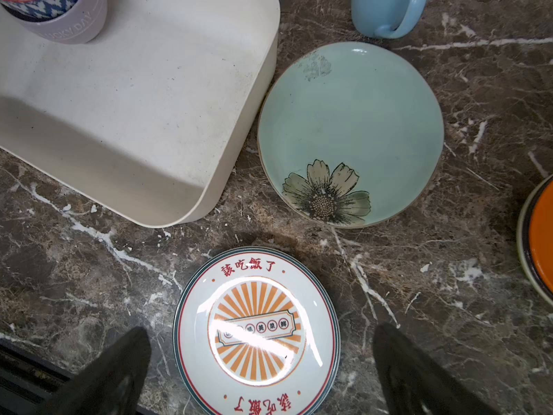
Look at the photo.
Distance from the fingertips to the cream-edged plate seen at (x=522, y=251): 29.6 centimetres.
To grasp the lavender bowl seen at (x=67, y=30), the jaws have to slide left.
In the left-right direction, the teal floral plate seen at (x=351, y=118) is displaced from the claw by 10.8 centimetres to the right.
